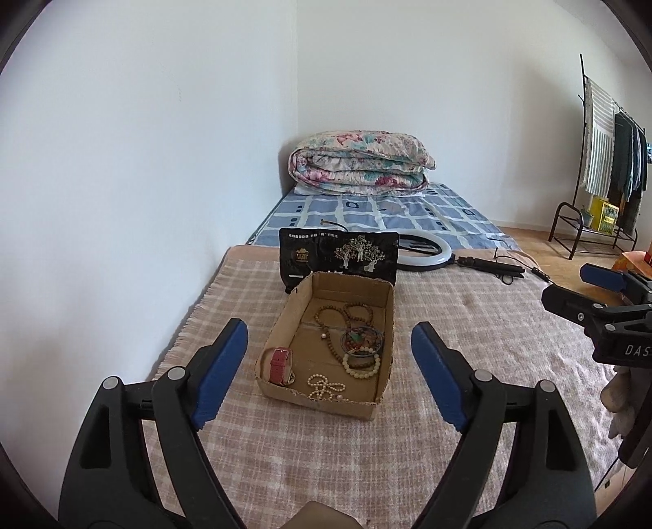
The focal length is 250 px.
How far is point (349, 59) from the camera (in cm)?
126.2
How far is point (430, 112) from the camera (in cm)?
139.8
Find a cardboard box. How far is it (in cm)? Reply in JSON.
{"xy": [295, 329], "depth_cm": 43.6}
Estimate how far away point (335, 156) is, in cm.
116.4
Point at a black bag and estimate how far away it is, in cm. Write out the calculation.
Pixel: (367, 254)
Edges: (279, 260), (397, 260)
Apparent span = 397 - 279 = 118 px
Physical span: about 23.6 cm
Depth = focal length * physical span / apparent span = 250 * 23.6 / 118 = 50.0 cm
